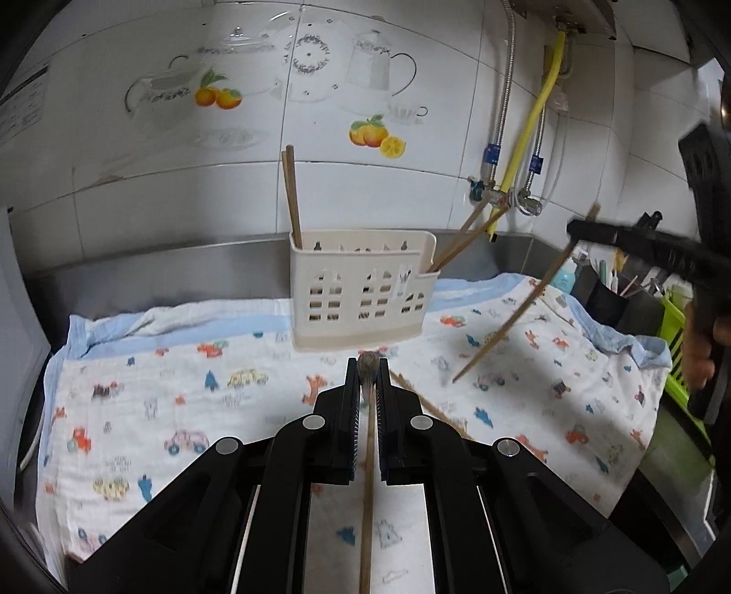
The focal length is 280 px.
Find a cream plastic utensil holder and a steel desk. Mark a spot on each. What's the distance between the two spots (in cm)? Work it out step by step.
Cream plastic utensil holder: at (361, 296), depth ≈ 33.8 cm
Steel desk: at (151, 269), depth ≈ 30.8 cm
Difference across the image ≈ 29.9 cm
Depth difference = 33.8 - 30.8 = 3.0 cm
Total distance = sqrt(difference across the image^2 + depth difference^2) = sqrt(29.9^2 + 3.0^2) = 30.1 cm
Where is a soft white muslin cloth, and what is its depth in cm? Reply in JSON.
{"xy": [192, 402], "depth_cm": 25.3}
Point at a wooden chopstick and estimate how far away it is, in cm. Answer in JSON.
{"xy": [368, 502], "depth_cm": 20.2}
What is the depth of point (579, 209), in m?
0.53
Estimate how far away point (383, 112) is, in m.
0.37
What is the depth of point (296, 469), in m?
0.06
